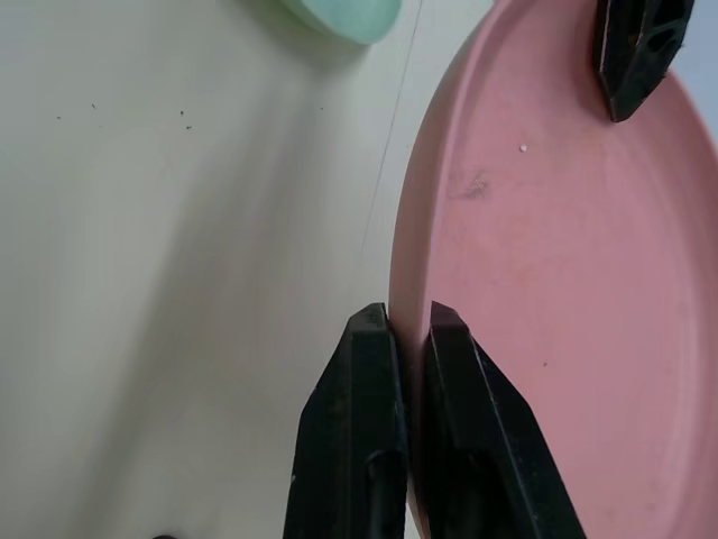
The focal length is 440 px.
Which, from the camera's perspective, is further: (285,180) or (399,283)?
(285,180)

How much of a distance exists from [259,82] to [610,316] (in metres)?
0.202

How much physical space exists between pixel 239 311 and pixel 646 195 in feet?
0.611

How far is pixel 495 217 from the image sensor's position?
12.5cm

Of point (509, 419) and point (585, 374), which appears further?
point (585, 374)

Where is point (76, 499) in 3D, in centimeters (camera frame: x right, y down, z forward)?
(-10.3, 8.6, 16.3)

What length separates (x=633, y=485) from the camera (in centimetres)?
15.2

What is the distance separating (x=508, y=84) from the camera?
0.417 ft

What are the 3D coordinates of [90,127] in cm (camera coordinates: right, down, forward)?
(-10.2, -5.5, 17.1)

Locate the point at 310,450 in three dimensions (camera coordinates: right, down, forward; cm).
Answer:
(-0.6, 2.5, 6.1)

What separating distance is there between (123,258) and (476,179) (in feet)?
0.464

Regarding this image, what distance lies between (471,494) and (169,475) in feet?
0.556

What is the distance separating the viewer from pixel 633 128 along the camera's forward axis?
15.9cm

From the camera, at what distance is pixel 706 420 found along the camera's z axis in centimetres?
17.1

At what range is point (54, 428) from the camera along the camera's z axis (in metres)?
0.157

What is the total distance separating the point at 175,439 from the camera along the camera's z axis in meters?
0.193

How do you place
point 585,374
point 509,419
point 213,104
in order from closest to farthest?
point 509,419 → point 585,374 → point 213,104

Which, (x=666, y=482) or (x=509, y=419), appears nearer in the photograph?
(x=509, y=419)

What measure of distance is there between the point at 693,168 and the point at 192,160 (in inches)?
8.29

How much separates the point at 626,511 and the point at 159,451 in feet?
0.587

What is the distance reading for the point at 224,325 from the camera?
8.49 inches

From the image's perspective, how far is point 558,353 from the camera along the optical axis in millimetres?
137

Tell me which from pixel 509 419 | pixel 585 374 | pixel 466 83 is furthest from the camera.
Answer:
pixel 585 374
